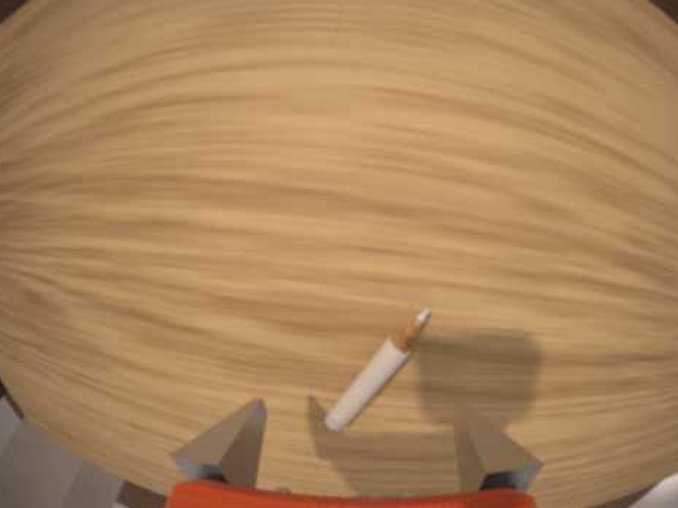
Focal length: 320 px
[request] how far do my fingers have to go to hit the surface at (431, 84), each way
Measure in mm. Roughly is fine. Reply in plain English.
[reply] Head 28 mm right, 119 mm up and 32 mm forward.
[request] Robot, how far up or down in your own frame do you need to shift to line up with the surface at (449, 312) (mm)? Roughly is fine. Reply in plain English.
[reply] Just 24 mm up.
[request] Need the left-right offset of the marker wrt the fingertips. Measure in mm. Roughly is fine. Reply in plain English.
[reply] 7 mm right to line up with the marker.
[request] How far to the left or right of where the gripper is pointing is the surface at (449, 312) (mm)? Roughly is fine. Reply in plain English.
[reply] Roughly 41 mm right.
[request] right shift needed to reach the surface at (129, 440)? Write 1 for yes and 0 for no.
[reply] 0
